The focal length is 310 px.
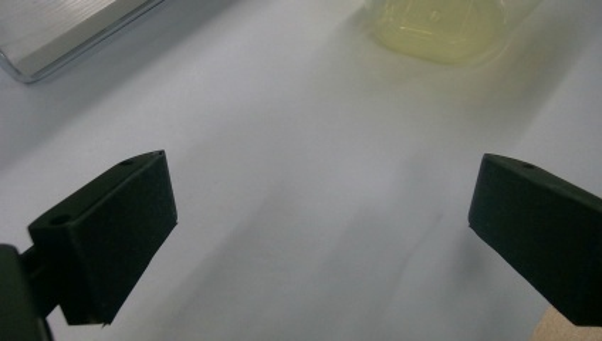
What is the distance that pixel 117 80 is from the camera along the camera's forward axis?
0.17m

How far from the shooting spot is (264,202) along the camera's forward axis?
5.16 inches

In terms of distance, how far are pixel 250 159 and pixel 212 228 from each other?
0.04 metres

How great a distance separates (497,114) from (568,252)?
96 millimetres

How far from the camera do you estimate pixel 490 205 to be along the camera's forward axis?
0.278 feet

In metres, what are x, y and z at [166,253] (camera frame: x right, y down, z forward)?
(-0.054, 0.034, 0.124)

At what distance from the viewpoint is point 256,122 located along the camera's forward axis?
0.492ft

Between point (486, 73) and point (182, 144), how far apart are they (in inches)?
6.07

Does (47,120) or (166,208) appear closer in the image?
(166,208)

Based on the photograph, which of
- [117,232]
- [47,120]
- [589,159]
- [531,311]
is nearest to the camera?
[117,232]

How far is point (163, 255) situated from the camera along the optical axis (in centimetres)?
12.4

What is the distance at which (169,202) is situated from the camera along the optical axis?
8.5 centimetres

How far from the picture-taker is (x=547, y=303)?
10.7 centimetres

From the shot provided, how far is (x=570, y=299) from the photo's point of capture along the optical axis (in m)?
0.07

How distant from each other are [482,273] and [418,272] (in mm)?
23

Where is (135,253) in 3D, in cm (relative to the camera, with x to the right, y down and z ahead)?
(-3.9, 1.9, 7.1)

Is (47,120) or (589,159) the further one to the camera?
(47,120)
